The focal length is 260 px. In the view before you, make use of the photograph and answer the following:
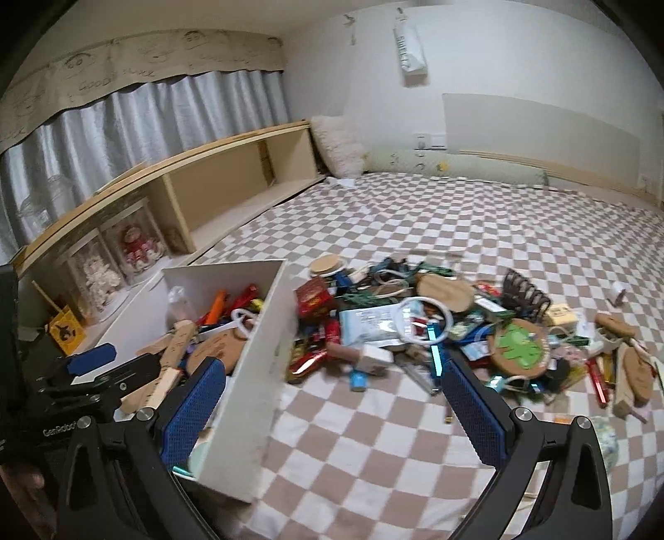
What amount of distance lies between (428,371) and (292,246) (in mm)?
474

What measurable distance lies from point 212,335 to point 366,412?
0.23 meters

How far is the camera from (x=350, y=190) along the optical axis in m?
0.96

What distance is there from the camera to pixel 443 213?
2.279ft

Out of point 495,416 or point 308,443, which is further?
point 308,443

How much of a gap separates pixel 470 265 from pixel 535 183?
0.77 meters

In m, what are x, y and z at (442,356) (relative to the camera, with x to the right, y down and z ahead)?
(0.134, 0.088, 0.292)

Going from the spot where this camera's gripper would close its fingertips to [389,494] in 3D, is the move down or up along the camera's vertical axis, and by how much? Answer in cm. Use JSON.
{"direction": "down", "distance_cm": 16.5}

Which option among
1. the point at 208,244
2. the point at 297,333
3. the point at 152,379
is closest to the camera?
the point at 152,379

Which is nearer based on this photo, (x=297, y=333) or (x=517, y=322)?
(x=517, y=322)

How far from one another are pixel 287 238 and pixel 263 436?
0.55 m

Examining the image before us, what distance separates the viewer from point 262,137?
78.1 cm

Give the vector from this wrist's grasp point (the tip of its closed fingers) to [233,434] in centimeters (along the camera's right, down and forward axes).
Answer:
(-9.0, 9.3, 5.5)

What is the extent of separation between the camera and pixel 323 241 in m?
0.66

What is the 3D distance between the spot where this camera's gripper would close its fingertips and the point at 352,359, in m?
0.19

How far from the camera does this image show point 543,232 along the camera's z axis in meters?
0.52

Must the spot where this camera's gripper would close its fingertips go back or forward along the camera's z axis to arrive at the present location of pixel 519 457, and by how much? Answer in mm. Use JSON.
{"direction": "back", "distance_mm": 85}

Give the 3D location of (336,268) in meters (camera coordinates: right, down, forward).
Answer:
(0.003, -0.036, 0.519)

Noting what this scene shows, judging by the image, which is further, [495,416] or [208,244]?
[208,244]

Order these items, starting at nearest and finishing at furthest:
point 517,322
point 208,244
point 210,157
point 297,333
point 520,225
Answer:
point 517,322 → point 297,333 → point 520,225 → point 208,244 → point 210,157

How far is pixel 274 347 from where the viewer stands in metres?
0.30

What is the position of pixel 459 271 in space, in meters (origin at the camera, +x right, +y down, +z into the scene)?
(0.247, -0.030, 0.466)

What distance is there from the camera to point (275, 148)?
1093 millimetres

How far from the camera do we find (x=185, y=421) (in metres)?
0.07

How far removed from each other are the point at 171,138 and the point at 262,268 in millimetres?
850

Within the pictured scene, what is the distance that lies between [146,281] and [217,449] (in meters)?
0.63

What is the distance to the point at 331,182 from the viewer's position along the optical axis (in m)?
1.05
